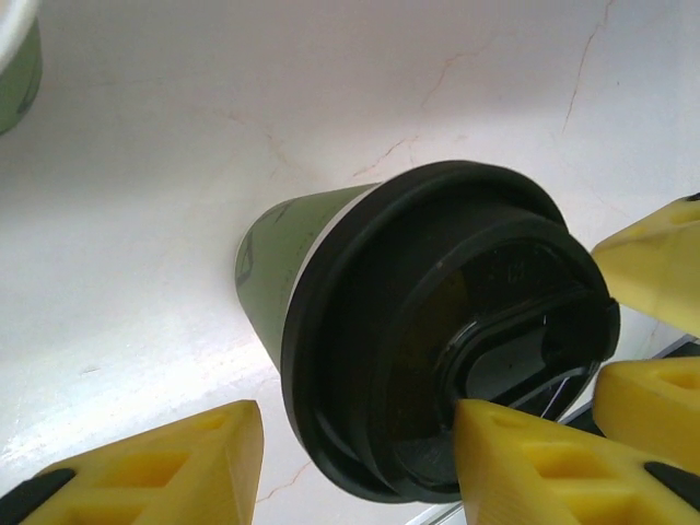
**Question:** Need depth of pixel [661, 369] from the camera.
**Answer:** About 8 cm.

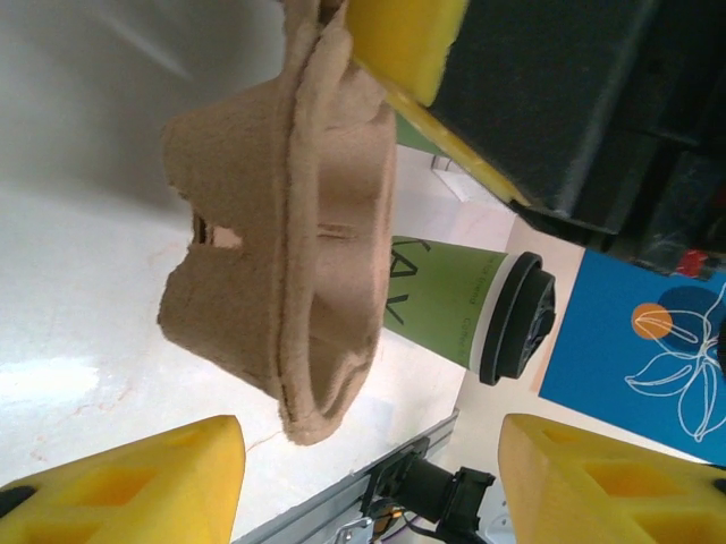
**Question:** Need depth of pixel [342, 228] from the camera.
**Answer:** About 14 cm.

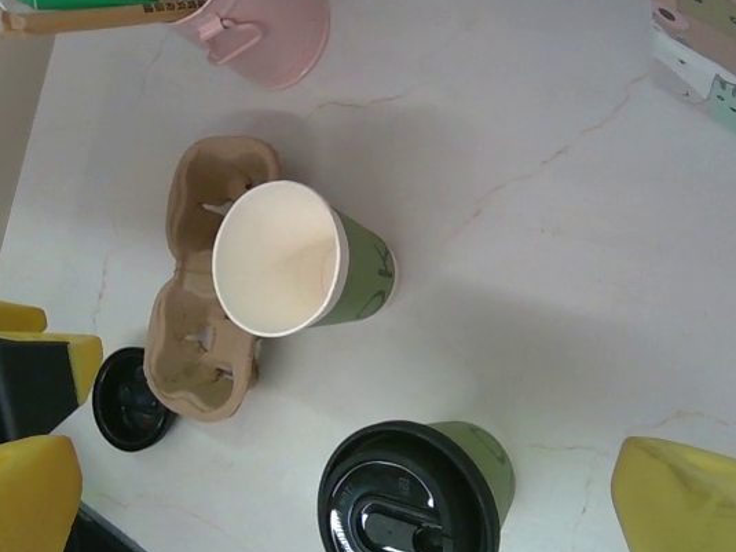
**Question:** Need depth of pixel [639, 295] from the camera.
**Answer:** About 32 cm.

